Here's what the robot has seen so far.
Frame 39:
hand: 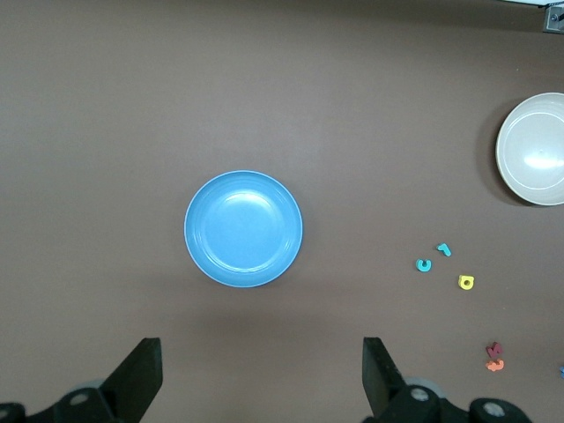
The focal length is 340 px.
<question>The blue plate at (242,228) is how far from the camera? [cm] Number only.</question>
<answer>59.2</answer>
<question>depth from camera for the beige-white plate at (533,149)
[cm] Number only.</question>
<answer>61.8</answer>
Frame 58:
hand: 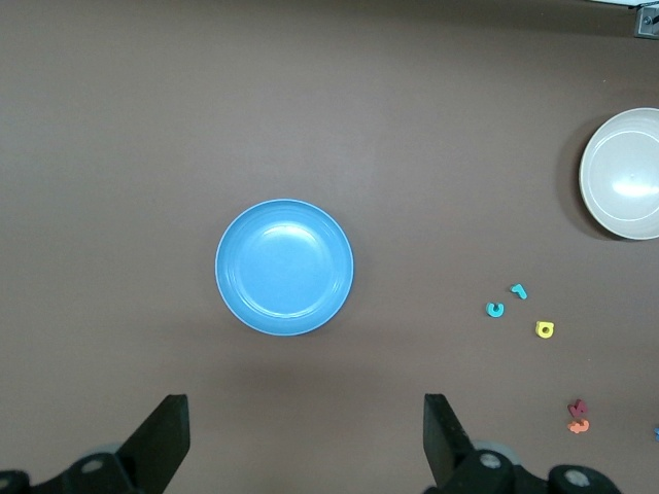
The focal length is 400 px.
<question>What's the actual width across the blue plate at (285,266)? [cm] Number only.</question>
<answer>19.8</answer>
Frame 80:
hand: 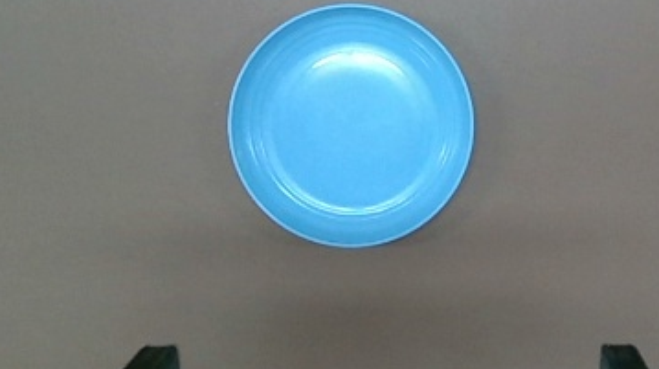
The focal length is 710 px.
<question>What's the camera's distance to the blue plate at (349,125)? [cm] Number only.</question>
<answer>59.4</answer>
